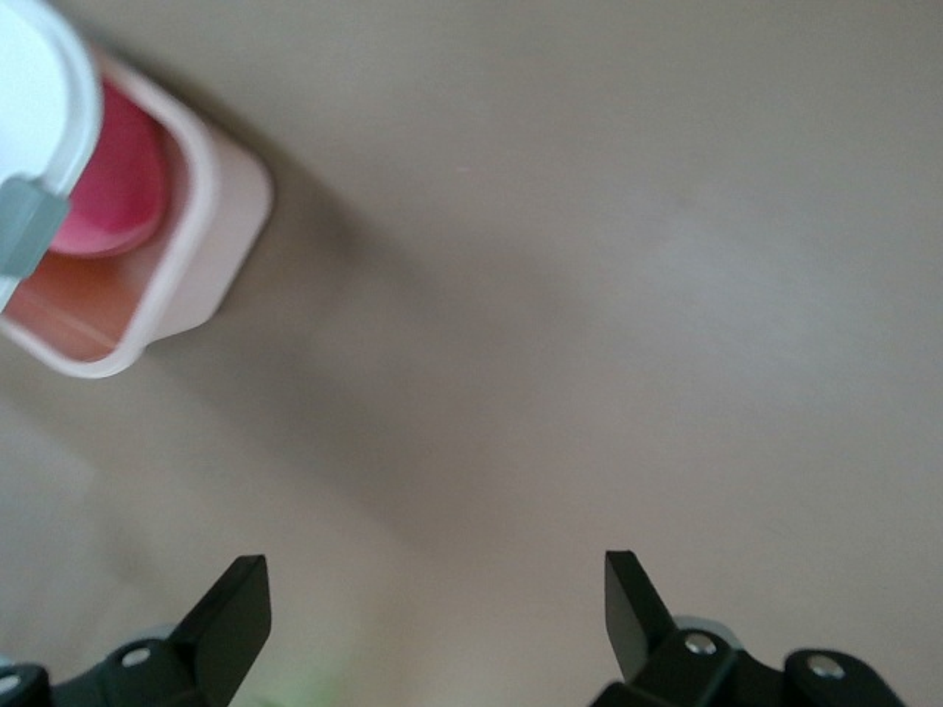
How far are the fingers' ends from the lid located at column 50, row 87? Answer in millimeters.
The gap is 349 mm.

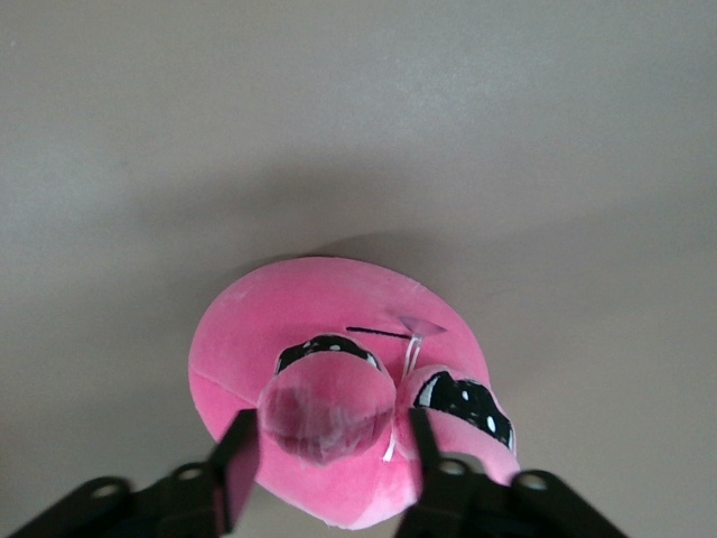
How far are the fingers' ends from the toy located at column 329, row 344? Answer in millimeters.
The gap is 34 mm.

